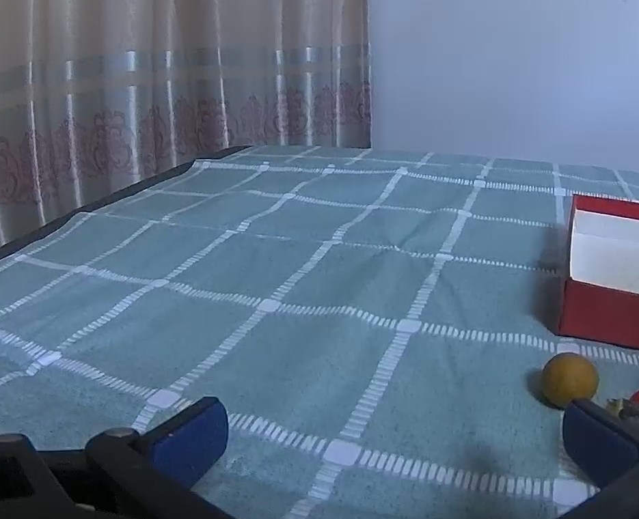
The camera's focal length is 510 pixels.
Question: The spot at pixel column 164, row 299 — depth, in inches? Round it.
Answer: 13 inches

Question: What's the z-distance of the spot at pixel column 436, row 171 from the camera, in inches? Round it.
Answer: 23 inches

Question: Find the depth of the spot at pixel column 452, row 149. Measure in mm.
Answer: 1291 millimetres

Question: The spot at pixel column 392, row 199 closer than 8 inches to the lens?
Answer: no

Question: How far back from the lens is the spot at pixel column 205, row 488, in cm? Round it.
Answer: 17 centimetres

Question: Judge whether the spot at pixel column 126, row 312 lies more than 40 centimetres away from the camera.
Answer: no

